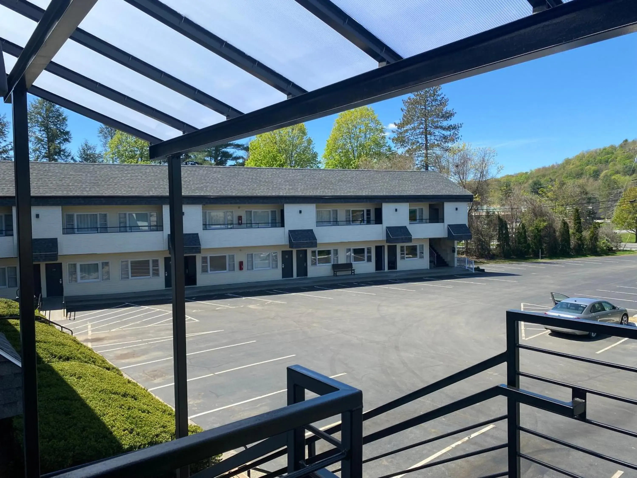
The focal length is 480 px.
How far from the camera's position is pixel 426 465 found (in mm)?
3676

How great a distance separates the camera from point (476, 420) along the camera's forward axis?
984 cm

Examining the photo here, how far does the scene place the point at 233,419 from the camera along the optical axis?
10.1 metres

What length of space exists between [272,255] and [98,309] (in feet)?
39.5

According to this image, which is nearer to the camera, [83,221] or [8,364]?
[8,364]

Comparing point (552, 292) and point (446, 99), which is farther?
point (446, 99)

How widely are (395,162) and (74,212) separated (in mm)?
36933

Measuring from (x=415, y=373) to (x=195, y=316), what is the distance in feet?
37.2

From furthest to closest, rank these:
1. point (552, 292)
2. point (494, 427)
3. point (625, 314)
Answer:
point (552, 292)
point (625, 314)
point (494, 427)

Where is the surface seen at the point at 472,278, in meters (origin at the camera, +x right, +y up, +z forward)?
(10.46, -2.69, 32.72)

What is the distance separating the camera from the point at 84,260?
88.9ft

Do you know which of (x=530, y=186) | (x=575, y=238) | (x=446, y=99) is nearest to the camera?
(x=575, y=238)

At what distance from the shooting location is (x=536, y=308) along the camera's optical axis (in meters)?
22.1

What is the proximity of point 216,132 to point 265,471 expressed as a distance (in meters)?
3.39

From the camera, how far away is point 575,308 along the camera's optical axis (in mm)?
16672

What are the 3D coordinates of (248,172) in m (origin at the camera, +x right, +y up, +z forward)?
(-4.88, 4.66, 33.62)

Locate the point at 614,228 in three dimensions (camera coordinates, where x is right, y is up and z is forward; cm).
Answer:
(3622, 126, 5894)

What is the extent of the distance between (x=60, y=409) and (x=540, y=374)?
1098 cm

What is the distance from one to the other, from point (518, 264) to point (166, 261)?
28.8 m

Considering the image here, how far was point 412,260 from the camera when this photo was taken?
120 feet

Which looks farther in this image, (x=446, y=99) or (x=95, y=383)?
(x=446, y=99)

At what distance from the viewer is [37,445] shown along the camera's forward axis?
382 cm

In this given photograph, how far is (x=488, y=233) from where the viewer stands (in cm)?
4522
